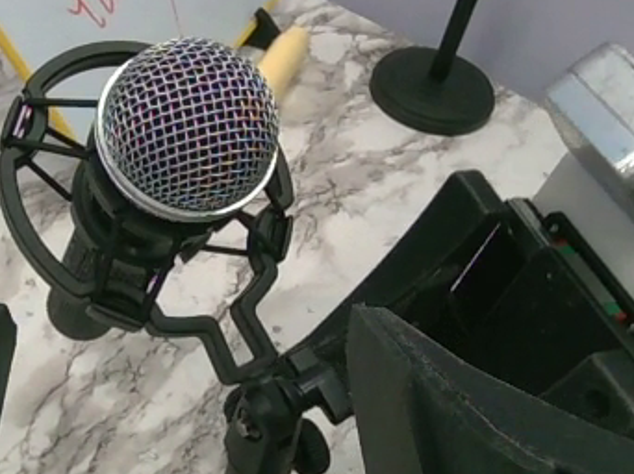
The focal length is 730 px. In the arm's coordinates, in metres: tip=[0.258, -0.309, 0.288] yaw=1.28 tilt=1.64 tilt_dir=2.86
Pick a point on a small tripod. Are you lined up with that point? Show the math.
Small tripod: at (271, 441)
Going straight down, the gripper lands: below the picture
Error right in the picture: about 0.034 m
Error up in the picture: about 0.021 m
Picture right, in the arm's axes = (cos(yaw), sin(yaw)) = (cos(1.28), sin(1.28)) = (0.287, 0.958)
Picture up, in the arm's axes = (-sin(yaw), cos(yaw)) = (-0.958, 0.287)
Move = error right * picture right + error up * picture up = 0.034 * (0.287, 0.958) + 0.021 * (-0.958, 0.287) = (-0.010, 0.039) m
Target = tip + move = (0.258, -0.309) + (-0.010, 0.039) = (0.248, -0.270) m
Distance to move = sqrt((-0.010)^2 + 0.039^2) = 0.040 m
Lined up (within 0.02 m)? 0.040 >= 0.02, so no
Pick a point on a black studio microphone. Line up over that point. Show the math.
Black studio microphone: at (180, 145)
Going straight down, the gripper lands: below the picture
Error right in the picture: about 0.000 m
Error up in the picture: about 0.057 m
Picture right, in the arm's axes = (cos(yaw), sin(yaw)) = (cos(1.28), sin(1.28)) = (0.287, 0.958)
Picture up, in the arm's axes = (-sin(yaw), cos(yaw)) = (-0.958, 0.287)
Move = error right * picture right + error up * picture up = 0.000 * (0.287, 0.958) + 0.057 * (-0.958, 0.287) = (-0.055, 0.016) m
Target = tip + move = (0.258, -0.309) + (-0.055, 0.016) = (0.203, -0.293) m
Distance to move = sqrt((-0.055)^2 + 0.016^2) = 0.057 m
Lined up before moving (within 0.02 m)? 0.057 >= 0.02, so no
